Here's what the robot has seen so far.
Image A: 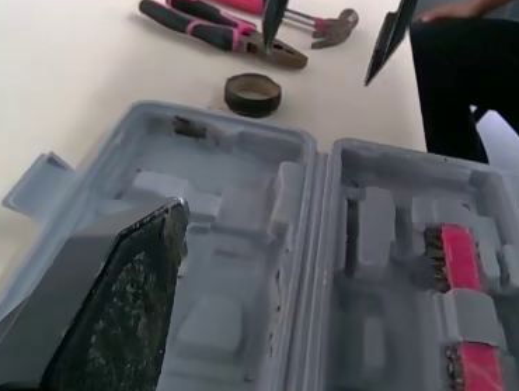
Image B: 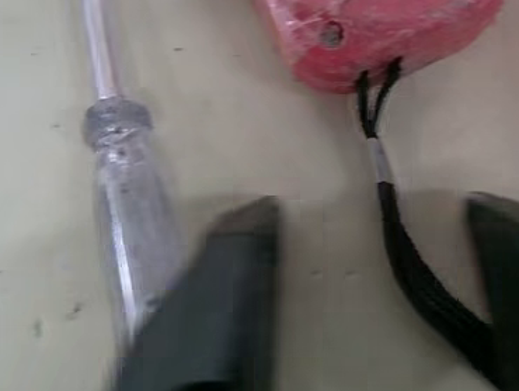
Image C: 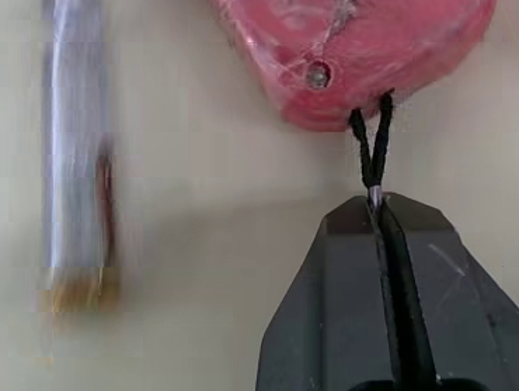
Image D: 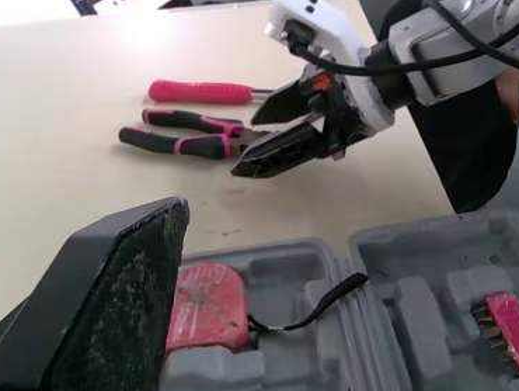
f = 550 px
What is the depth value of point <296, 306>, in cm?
31 cm
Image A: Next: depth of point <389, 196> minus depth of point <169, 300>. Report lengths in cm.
21 cm
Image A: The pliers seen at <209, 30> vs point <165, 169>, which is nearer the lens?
point <165, 169>
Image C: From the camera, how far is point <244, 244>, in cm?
10 cm
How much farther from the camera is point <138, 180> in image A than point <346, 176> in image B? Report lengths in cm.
19 cm
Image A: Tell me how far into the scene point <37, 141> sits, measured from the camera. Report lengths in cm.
33 cm
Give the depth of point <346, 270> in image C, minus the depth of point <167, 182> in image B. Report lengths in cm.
-4 cm
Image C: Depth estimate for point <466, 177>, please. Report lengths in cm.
10 cm
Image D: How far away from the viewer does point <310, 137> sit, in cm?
37 cm
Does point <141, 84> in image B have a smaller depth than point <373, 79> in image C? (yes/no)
no
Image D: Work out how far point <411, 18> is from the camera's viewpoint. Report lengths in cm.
34 cm
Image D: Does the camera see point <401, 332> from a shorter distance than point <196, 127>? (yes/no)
yes
